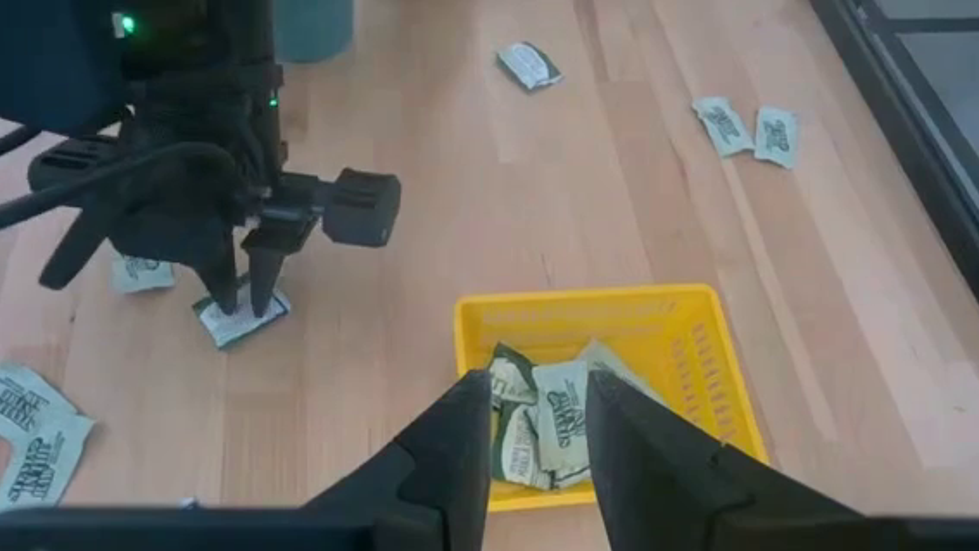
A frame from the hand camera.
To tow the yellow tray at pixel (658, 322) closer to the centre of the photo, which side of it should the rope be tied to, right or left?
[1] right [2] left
2
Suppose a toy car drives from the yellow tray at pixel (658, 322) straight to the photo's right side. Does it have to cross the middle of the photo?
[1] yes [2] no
2
